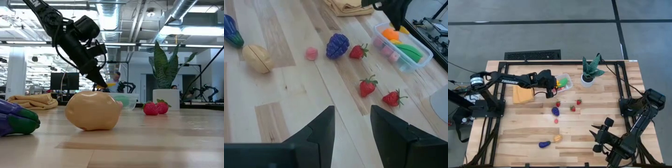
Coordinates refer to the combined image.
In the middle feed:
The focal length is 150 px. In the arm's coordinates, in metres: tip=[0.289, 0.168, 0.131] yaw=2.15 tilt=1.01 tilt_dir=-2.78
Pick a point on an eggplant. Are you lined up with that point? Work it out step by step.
Eggplant: at (227, 28)
Going straight down, the gripper lands at: (310, 152)
Gap right in the picture ≈ -0.184 m
Gap up in the picture ≈ 0.199 m
Picture right, in the arm's axes = (cos(yaw), sin(yaw)) = (cos(2.15), sin(2.15)) = (-0.547, 0.837)
Picture up, in the arm's axes = (-sin(yaw), cos(yaw)) = (-0.837, -0.547)
Move = gap right × picture right + gap up × picture up = -0.184 × (-0.547, 0.837) + 0.199 × (-0.837, -0.547) = (-0.066, -0.263) m
Goal = tip + move = (0.289, 0.168) + (-0.066, -0.263) = (0.223, -0.095) m
Distance to move = √((-0.066)² + (-0.263)²) = 0.271 m
Lined up (within 0.02 m)? 0.271 ≥ 0.02, so no
